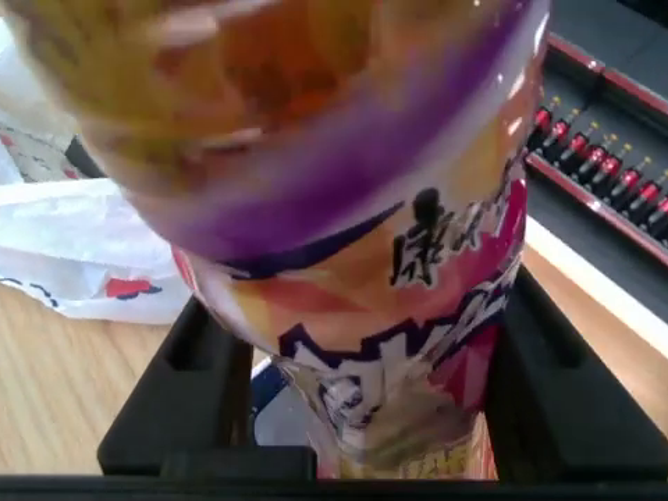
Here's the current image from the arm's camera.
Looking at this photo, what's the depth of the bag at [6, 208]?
About 20.1cm.

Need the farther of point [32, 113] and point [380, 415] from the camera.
Point [32, 113].

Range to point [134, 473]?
About 6.3cm.

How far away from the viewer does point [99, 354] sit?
About 22.6cm.

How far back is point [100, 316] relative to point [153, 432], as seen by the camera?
About 16.8cm.

